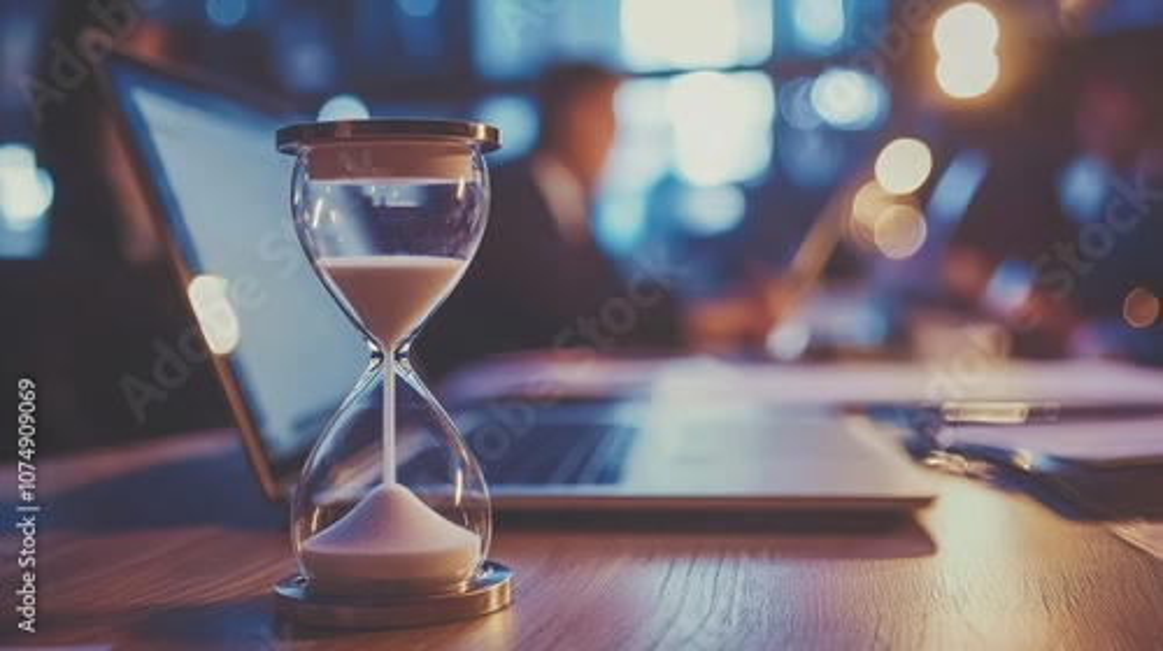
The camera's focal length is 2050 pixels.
How long would the wooden top cap of hourglass at (384, 133) be if I held it up to a ruler, in inches?
Around 2.9 in, longest side.
what length is the hourglass at (391, 421)
In inches, please.
I make the hourglass at (391, 421) about 6.8 in.
Give me the range from the camera to the hourglass at (391, 421). In inches, please.
Roughly 27.9 in from the viewpoint.
